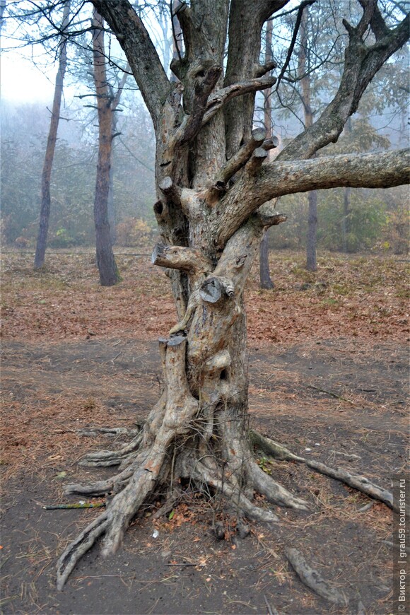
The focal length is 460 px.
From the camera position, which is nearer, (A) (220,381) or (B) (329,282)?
(A) (220,381)

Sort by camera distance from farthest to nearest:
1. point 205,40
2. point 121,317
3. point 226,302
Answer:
point 121,317, point 205,40, point 226,302

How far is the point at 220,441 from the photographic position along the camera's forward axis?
395 centimetres

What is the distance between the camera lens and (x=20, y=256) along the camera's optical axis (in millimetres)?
21531

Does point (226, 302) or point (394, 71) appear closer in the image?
point (226, 302)

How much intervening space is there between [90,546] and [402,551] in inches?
88.2

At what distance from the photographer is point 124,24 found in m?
4.32

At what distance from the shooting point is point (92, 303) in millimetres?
13898

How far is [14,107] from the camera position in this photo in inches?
2034

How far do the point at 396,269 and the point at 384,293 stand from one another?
301 cm

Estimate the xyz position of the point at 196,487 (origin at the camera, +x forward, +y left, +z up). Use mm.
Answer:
(3834, 68, -1511)

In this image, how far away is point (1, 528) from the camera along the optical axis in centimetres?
364

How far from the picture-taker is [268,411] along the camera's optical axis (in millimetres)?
6070

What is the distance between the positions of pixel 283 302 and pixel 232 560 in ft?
33.4

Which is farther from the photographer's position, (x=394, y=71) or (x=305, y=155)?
(x=394, y=71)

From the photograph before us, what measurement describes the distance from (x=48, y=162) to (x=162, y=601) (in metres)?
19.0

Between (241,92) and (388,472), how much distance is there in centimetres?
381

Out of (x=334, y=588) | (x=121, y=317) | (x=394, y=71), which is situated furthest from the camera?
(x=394, y=71)

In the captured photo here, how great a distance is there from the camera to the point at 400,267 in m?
16.1

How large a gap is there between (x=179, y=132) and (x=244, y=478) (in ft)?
10.1

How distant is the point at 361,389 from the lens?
685 cm

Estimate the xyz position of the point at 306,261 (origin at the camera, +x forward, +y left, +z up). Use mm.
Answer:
(17203, -3822, 1718)

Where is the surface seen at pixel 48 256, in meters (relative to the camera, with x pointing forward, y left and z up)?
(22.14, 7.59, 2.49)
